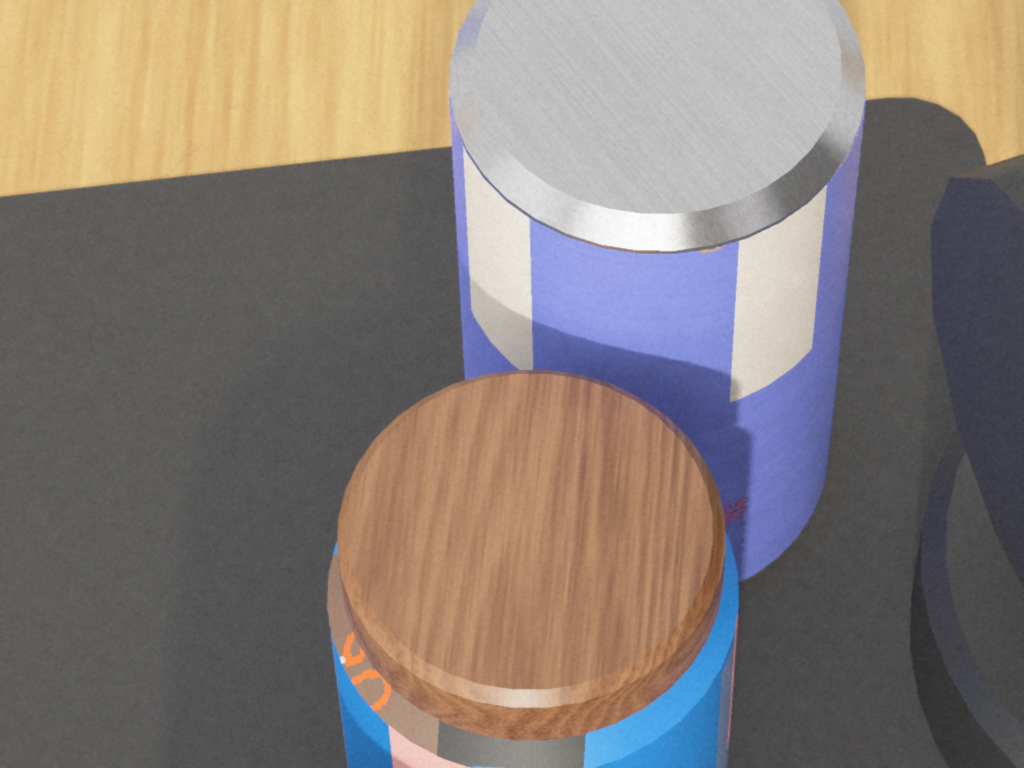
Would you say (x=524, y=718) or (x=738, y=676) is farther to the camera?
(x=738, y=676)

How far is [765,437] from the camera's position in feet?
2.068

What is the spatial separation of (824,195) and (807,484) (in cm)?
9.4

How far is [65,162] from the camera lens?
0.728m

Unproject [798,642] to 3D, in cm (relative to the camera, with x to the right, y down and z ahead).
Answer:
(5.2, 4.6, 66.9)

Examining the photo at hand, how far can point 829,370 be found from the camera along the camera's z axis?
0.638m

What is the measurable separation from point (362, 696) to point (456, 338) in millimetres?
137

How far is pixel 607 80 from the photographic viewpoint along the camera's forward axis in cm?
58.4

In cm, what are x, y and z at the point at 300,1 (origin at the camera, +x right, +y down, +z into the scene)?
(-4.3, -7.7, 74.8)

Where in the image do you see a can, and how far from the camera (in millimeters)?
[668,221], 571 millimeters

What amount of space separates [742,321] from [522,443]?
42 millimetres

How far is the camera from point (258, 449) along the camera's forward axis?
69.2 centimetres

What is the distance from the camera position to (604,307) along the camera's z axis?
588 millimetres

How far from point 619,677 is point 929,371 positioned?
0.159 meters

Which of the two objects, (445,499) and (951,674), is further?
(951,674)

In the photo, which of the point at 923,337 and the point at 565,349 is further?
the point at 923,337

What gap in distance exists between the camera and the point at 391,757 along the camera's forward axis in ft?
1.930

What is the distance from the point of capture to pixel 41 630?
26.50 inches
